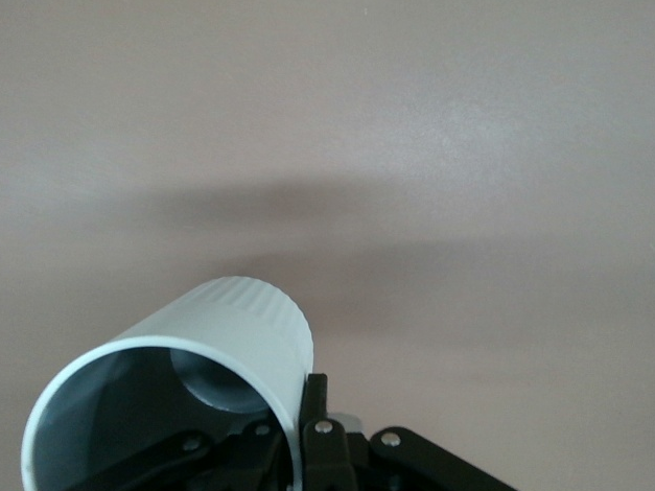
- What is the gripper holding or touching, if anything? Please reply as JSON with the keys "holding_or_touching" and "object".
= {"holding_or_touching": true, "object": "white hollow cylindrical container"}
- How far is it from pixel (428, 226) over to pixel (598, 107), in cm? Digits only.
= 13.3
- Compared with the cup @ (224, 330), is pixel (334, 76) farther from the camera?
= yes
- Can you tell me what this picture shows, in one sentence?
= A black gripper grasps the rim of a white, cup-like cylinder with a ridged far end, over a plain, slightly shiny greyish-beige surface.
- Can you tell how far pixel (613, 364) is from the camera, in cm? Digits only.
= 29.3
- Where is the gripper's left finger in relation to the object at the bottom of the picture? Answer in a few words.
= Inside its open end
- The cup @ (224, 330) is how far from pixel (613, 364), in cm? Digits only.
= 29.8
